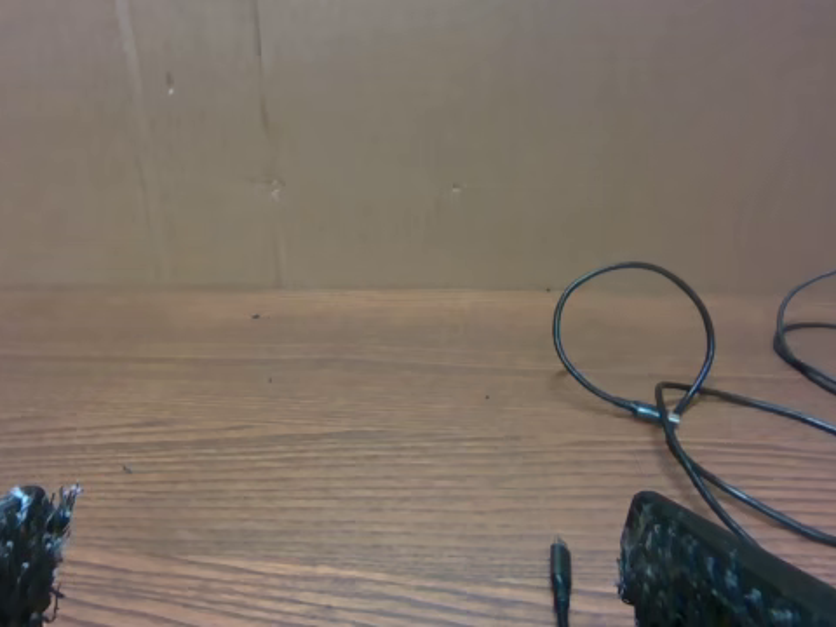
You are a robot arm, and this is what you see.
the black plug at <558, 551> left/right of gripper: right
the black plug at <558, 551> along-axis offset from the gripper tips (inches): 6.0
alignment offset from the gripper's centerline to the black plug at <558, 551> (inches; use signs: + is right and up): 4.4, -6.9
